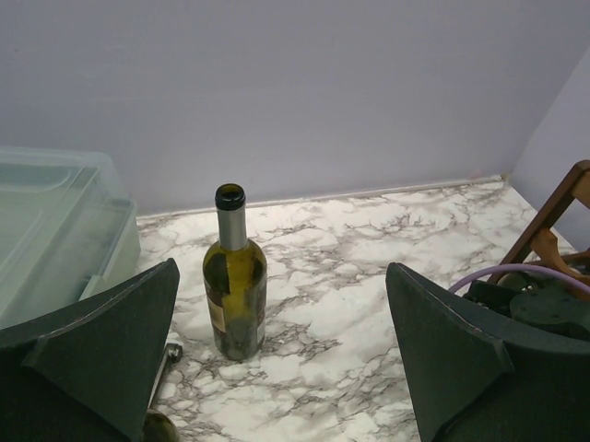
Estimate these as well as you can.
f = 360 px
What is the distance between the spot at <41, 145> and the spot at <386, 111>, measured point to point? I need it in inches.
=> roughly 23.9 in
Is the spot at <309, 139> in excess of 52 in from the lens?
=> No.
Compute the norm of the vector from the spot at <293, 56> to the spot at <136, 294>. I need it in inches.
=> Approximately 22.0 in.
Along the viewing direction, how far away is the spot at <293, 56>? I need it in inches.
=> Roughly 22.9 in.
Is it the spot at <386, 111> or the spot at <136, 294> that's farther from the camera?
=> The more distant is the spot at <386, 111>.
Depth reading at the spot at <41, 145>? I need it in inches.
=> That's 22.9 in.
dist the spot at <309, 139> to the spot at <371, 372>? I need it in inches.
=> roughly 16.9 in
